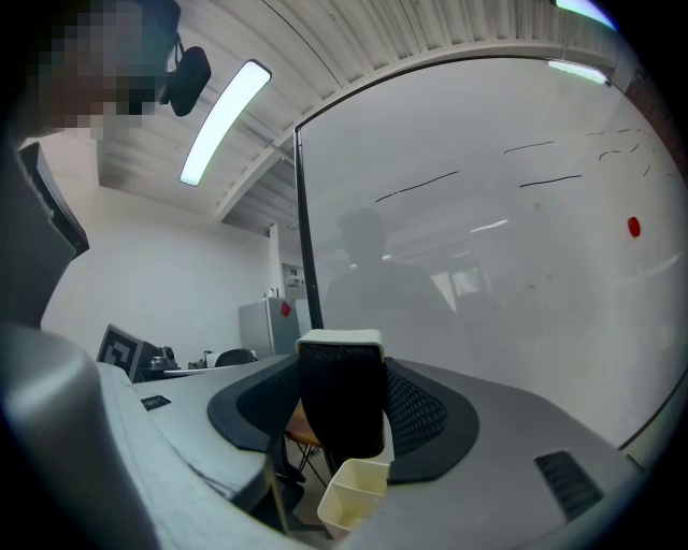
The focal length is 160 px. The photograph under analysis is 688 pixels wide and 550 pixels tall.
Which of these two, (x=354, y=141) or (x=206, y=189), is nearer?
(x=354, y=141)

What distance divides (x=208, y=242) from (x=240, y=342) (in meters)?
1.575

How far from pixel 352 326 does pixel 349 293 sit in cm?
4.8

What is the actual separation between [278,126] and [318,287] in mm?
2039

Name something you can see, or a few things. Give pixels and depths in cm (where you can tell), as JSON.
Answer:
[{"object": "open box", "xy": [355, 495]}, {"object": "eraser", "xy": [341, 406], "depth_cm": 8.1}]

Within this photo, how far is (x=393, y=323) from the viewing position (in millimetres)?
204

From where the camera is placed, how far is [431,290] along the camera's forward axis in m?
0.188

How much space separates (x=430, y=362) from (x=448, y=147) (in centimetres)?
31.9

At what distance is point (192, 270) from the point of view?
1.772 meters

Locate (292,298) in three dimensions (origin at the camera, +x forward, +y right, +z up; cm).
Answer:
(286.2, -89.5, -45.5)

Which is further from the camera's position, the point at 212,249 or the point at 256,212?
the point at 256,212

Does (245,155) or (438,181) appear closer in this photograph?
(438,181)

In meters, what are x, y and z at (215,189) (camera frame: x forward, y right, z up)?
(1.867, -1.850, 1.220)

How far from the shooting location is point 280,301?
206.1 centimetres

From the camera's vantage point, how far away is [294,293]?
291.7 cm

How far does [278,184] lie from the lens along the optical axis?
2.202 metres

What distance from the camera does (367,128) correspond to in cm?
27.2

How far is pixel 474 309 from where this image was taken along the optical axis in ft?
0.526
